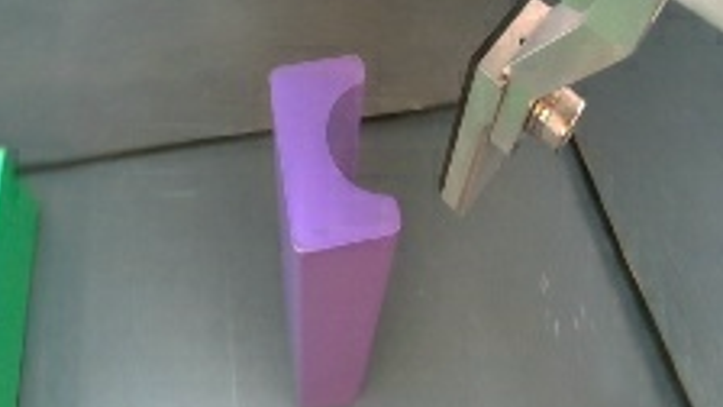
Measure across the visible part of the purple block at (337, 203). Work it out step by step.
Actual span ≈ 14.8 cm
Edges: (328, 61), (351, 399)
Apparent span = √((351 - 328)² + (399 - 61)²) = 339 px
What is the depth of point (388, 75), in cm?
35.8
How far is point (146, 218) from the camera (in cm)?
33.0
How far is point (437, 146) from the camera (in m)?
0.360
